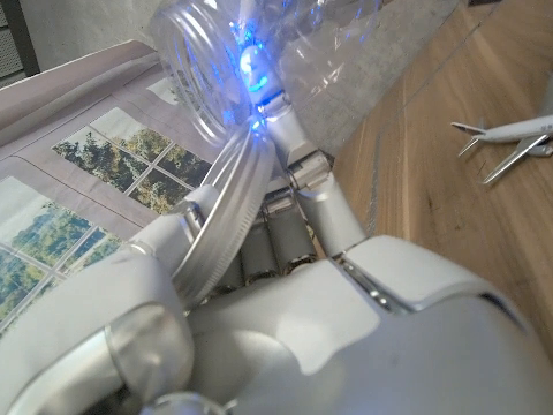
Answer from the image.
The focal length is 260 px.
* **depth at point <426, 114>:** 55 centimeters
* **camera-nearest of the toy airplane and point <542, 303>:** Point <542, 303>
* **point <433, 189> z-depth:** 41 centimeters
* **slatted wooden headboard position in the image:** Can't see any slatted wooden headboard
